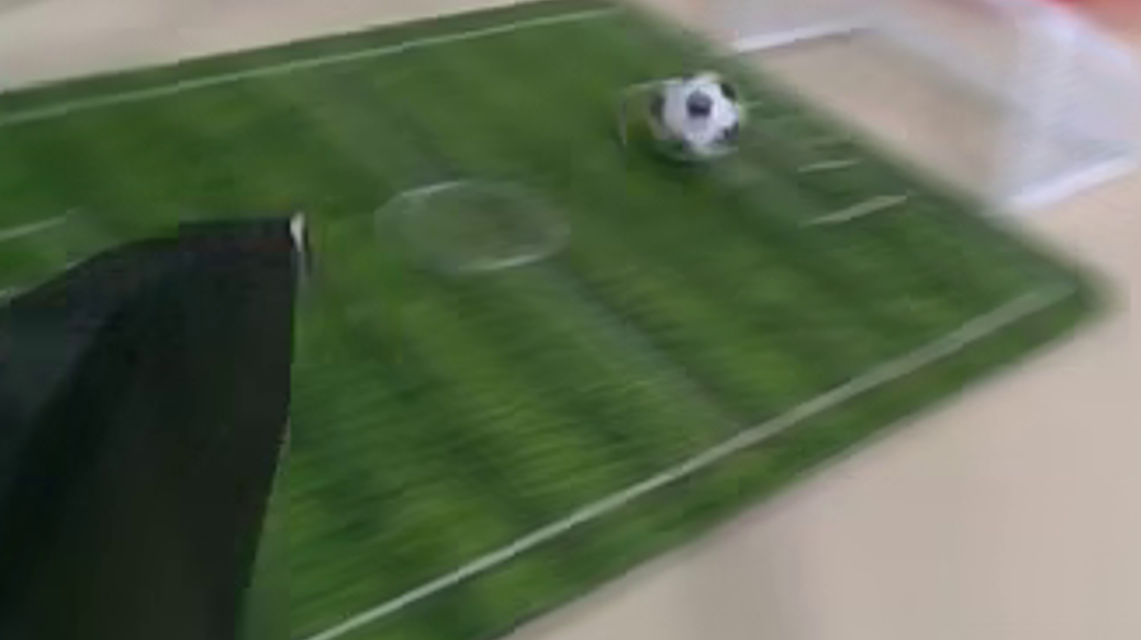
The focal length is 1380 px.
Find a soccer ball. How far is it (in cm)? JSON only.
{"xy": [694, 117], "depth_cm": 35.6}
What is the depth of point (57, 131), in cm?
32.2
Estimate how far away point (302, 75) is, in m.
0.372
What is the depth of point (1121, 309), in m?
0.325
